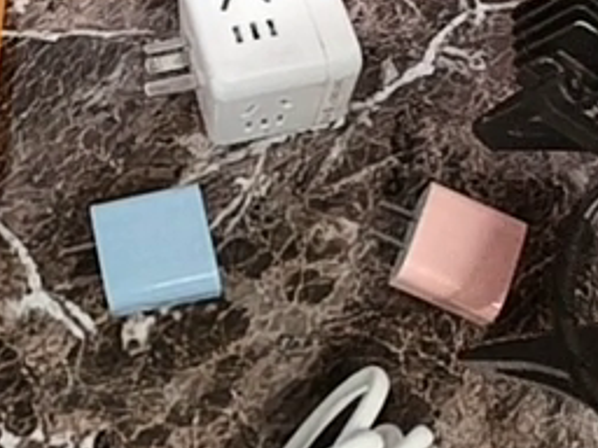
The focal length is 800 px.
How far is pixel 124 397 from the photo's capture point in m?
0.297

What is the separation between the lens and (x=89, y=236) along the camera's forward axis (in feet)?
1.029

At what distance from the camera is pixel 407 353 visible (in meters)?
0.315

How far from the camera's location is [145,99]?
0.335 m

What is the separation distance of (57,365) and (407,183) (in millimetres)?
161

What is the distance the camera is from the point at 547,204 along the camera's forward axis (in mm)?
341

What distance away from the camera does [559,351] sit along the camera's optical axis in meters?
0.240

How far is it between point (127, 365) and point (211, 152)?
94mm

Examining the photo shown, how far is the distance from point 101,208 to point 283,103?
0.079m

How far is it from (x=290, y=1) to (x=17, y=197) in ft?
0.446

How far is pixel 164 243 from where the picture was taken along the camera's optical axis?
289 millimetres

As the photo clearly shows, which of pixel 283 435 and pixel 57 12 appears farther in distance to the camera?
pixel 57 12

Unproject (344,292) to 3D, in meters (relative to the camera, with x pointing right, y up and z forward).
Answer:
(0.018, -0.027, 0.319)

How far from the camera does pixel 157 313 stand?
308 mm

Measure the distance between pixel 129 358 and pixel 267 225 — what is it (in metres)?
0.077

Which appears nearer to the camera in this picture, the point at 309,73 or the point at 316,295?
the point at 309,73

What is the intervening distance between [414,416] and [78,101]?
0.190 meters

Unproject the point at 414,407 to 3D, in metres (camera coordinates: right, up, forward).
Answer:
(0.047, -0.071, 0.308)

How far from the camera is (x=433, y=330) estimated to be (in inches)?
12.54

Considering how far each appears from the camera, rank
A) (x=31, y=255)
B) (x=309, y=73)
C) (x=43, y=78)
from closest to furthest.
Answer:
(x=309, y=73) < (x=31, y=255) < (x=43, y=78)

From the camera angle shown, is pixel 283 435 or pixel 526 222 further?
pixel 526 222

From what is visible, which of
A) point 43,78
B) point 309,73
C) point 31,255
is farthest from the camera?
point 43,78

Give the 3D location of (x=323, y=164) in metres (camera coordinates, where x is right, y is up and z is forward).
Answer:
(0.010, 0.025, 0.334)
